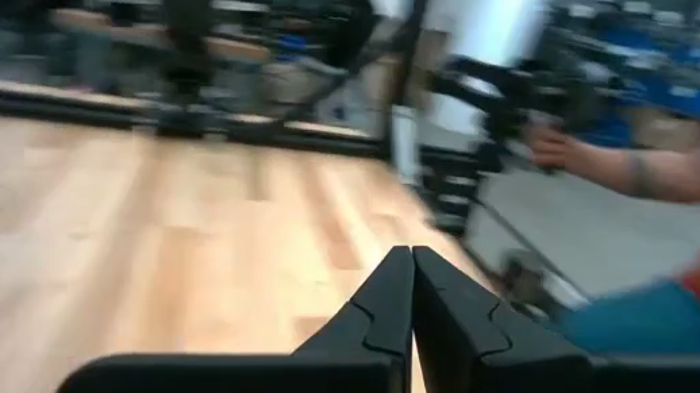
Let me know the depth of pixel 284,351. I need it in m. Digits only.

0.359

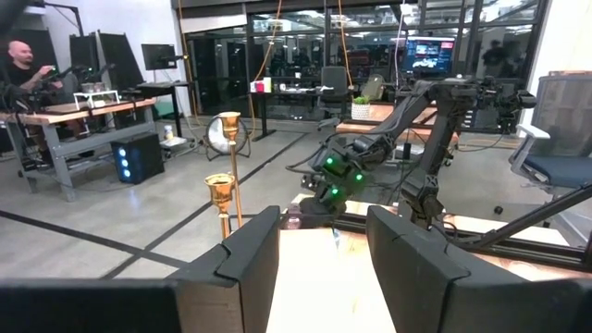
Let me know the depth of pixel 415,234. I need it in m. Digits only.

0.081

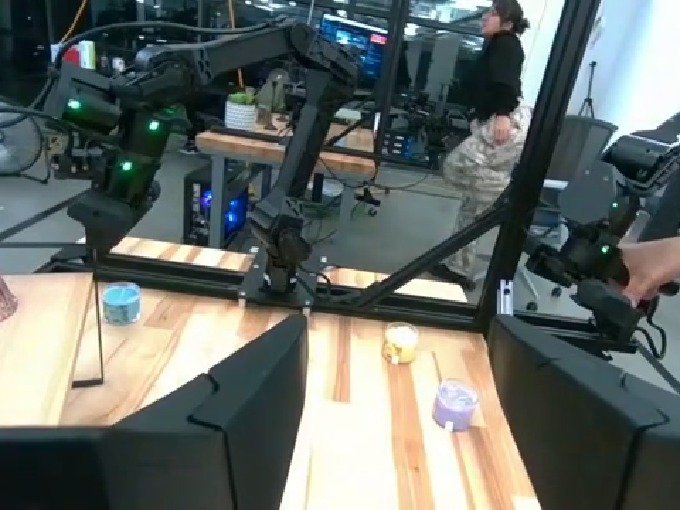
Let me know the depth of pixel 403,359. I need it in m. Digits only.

0.726

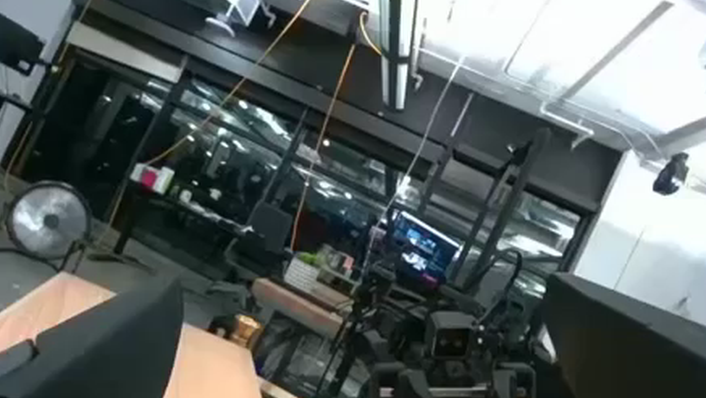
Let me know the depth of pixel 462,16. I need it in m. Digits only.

4.162

